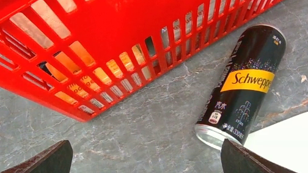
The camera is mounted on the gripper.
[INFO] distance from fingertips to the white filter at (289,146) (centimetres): 23
